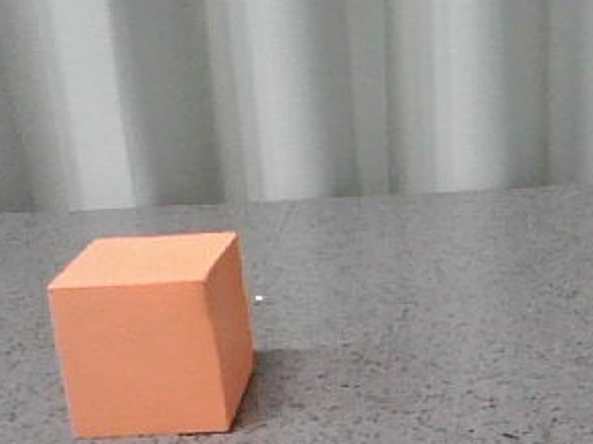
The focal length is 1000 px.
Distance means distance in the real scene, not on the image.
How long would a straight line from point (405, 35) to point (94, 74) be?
0.214 metres
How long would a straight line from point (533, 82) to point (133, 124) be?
0.279 metres
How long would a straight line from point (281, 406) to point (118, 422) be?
0.063 metres
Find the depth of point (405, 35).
0.698 metres
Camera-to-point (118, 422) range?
0.383 metres
